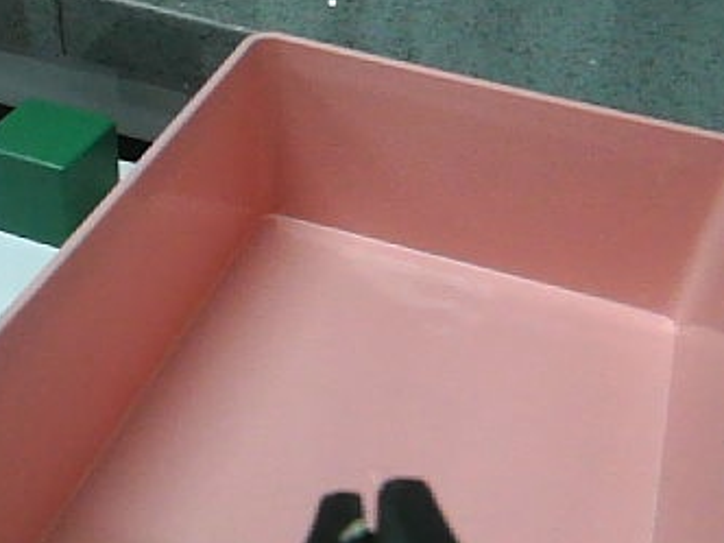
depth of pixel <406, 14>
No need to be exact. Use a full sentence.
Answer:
From where the picture was taken, pixel <406, 14> is about 55 cm away.
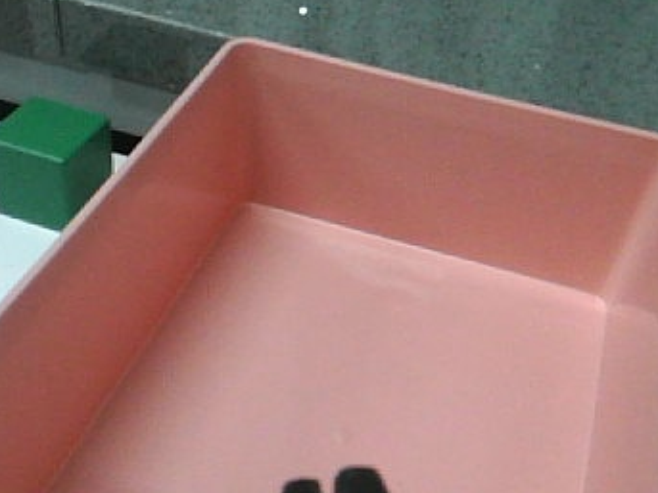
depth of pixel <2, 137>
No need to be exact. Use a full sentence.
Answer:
From where the picture was taken, pixel <2, 137> is about 51 cm away.
